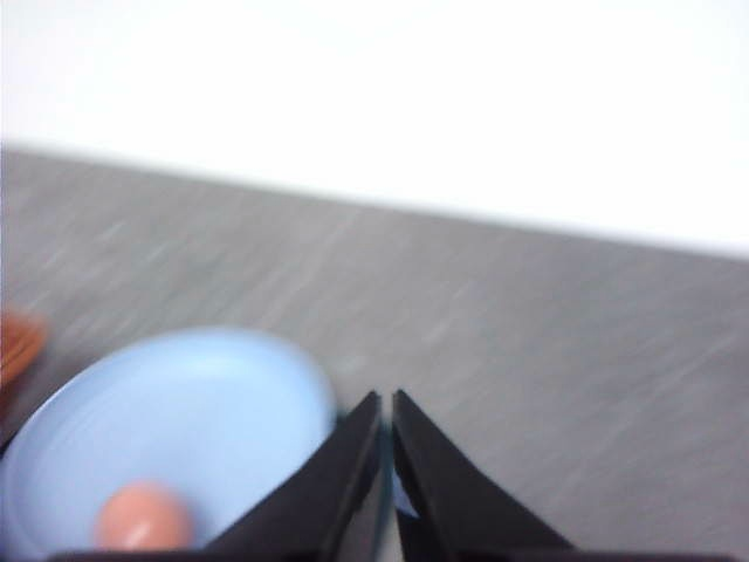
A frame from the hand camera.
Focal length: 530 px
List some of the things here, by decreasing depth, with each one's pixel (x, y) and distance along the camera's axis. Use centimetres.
light blue plate: [220, 418]; 38.1 cm
orange ball: [141, 515]; 27.9 cm

